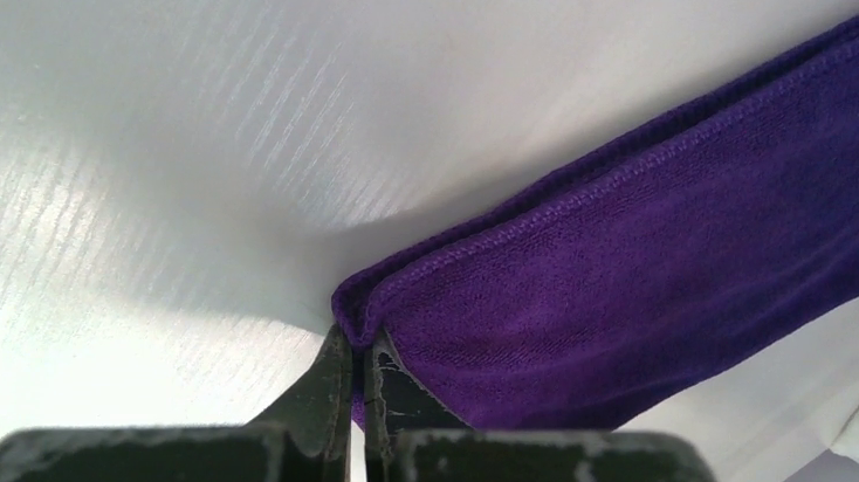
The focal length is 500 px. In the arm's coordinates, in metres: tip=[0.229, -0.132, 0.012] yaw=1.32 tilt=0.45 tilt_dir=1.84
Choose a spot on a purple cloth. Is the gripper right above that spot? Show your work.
Purple cloth: at (591, 297)
Spot straight below the gripper: (352, 322)
Gap right in the picture ≈ 0.086 m
Gap up in the picture ≈ -0.010 m (as if seen from straight overhead; perspective puts the point's pixel above the landing spot)
Picture right, in the arm's axes = (cos(yaw), sin(yaw)) = (cos(1.32), sin(1.32)) = (0.248, 0.969)
Picture up, in the arm's axes = (-sin(yaw), cos(yaw)) = (-0.969, 0.248)
Move = gap right · picture right + gap up · picture up = 0.086 · (0.248, 0.969) + (-0.010) · (-0.969, 0.248) = (0.031, 0.081) m
New position = tip + move = (0.229, -0.132) + (0.031, 0.081) = (0.260, -0.051) m
Distance to move = √(0.031² + 0.081²) = 0.087 m
Lined up (within 0.02 m)? 0.087 ≥ 0.02, so no
